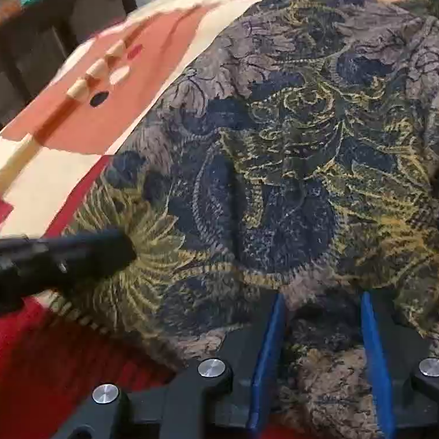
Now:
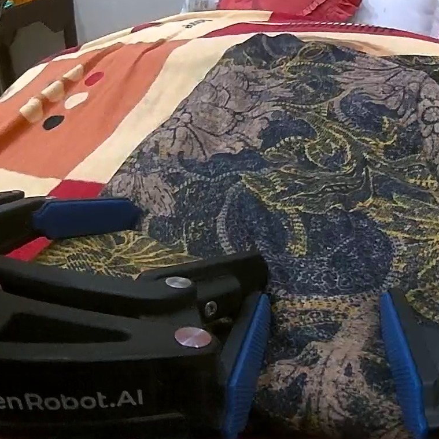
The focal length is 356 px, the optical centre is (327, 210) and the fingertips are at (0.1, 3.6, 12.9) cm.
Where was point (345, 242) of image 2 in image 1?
[287, 214]
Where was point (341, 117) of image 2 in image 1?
[334, 76]
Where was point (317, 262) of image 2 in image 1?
[265, 236]
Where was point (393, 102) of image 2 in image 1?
[389, 56]
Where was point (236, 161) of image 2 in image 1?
[222, 113]
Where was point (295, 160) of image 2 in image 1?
[276, 115]
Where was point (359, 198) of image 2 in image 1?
[319, 161]
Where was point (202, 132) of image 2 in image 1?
[202, 82]
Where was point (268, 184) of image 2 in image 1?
[242, 149]
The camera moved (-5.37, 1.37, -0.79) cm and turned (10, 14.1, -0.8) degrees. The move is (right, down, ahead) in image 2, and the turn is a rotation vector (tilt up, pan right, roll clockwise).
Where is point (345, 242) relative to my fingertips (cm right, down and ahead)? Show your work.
Same point in image 1: (287, 214)
Lens distortion: small
With the camera's turn undone = (287, 214) rotated by (-10, -14.1, 0.8) degrees = (191, 278)
Shift in x = 191 − 345 = -154 px
Pixels from centre = 191 − 327 = -136 px
Depth = (focal length × move right − pixels from centre × move ahead) ÷ shift = (356 × (-5.37) − (-136) × (-0.79)) ÷ (-154) = (-1911.72 − 107.44) ÷ (-154) = -2019.16 ÷ (-154) = 13.1 cm
Right of the camera = (x − centre x) × depth ÷ focal length = (345 − 327) × 13.1 ÷ 356 = 0.7 cm
Down from the camera = (y − centre y) × depth ÷ focal length = (242 − 210) × 13.1 ÷ 356 = 1.2 cm
Offset = (right, down, depth) − fingertips = (0.7, 1.2, 13.1) − (0.1, 3.6, 12.9) = (0.6, -2.4, 0.2) cm
Between the fingers? no
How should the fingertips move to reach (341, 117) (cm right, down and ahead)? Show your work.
Same point in image 1: (334, 76)
Lens distortion: small
With the camera's turn undone = (334, 76) rotated by (-10, -14.1, 0.8) degrees = (248, 141)
Shift in x = 248 − 341 = -93 px
Pixels from centre = 248 − 327 = -79 px
Depth = (focal length × move right − pixels from centre × move ahead) ÷ shift = (356 × (-5.37) − (-79) × (-0.79)) ÷ (-93) = (-1911.72 − 62.41) ÷ (-93) = -1974.13 ÷ (-93) = 21.2 cm
Right of the camera = (x − centre x) × depth ÷ focal length = (341 − 327) × 21.2 ÷ 356 = 0.8 cm
Down from the camera = (y − centre y) × depth ÷ focal length = (117 − 210) × 21.2 ÷ 356 = -5.5 cm
Offset = (right, down, depth) − fingertips = (0.8, -5.5, 21.2) − (0.1, 3.6, 12.9) = (0.7, -9.1, 8.3) cm
Between the fingers? no
